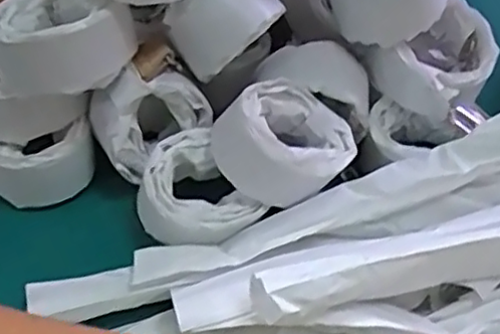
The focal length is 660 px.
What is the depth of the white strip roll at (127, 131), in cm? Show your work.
Edge pixels: (103, 149), (189, 79)
True size ≈ 8.3 cm
Size in pixels = √((189 - 103)² + (149 - 79)²) = 111 px
Distance = focal length · true size / size in pixels = 660 · 8.3 / 111 = 49.4 cm
